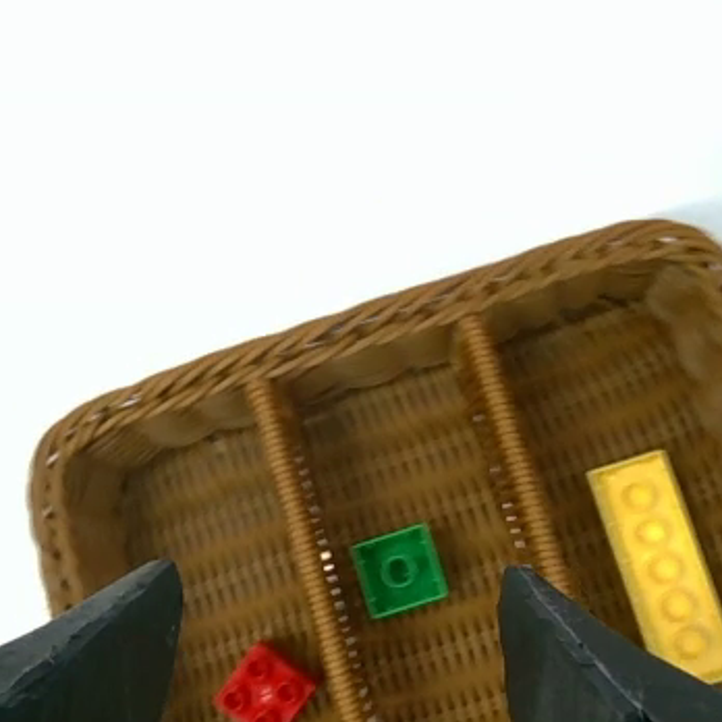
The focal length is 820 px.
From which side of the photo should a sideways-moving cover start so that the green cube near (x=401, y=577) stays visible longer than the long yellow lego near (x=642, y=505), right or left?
right

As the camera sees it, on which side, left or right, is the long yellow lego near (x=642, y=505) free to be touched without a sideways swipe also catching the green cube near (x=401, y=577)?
right

